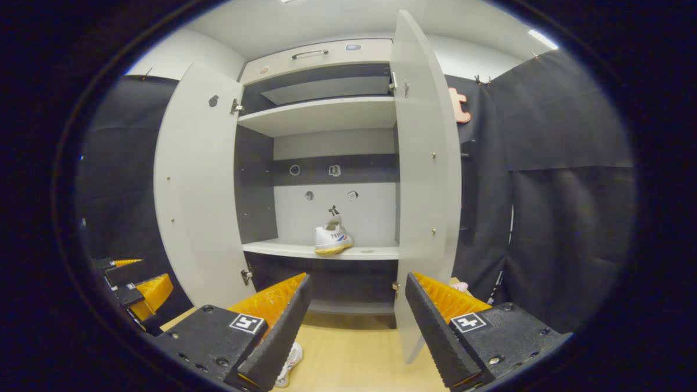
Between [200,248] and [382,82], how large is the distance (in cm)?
78.4

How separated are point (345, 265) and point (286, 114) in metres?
0.679

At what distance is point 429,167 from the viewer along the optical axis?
0.730ft

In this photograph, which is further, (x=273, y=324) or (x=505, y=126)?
(x=505, y=126)

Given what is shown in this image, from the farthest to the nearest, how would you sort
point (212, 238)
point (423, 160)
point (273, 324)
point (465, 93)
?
point (465, 93)
point (212, 238)
point (423, 160)
point (273, 324)

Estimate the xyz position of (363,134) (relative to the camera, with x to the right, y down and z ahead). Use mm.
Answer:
(57, -278, 712)

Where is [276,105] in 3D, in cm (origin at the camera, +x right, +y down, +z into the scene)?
(-31.4, -44.8, 68.7)

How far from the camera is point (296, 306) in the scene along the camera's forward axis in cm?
9.8

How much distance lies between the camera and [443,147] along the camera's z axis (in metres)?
0.171

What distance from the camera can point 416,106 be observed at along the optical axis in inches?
9.67

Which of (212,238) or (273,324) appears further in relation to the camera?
(212,238)

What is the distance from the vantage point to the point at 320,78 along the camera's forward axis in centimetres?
50.7

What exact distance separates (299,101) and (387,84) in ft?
1.221

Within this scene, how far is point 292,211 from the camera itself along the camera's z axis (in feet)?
2.512

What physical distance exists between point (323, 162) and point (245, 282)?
57.0 centimetres

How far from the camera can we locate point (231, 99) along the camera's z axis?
41.5cm

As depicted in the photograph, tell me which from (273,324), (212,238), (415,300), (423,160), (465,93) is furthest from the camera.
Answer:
(465,93)

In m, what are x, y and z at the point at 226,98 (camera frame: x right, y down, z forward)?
(-0.358, -0.328, 0.391)

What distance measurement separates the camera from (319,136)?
2.407 ft

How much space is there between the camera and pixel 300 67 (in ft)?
1.377

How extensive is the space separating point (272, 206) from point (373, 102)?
0.591 m

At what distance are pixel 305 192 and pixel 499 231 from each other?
110.0 centimetres

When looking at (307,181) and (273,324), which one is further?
(307,181)
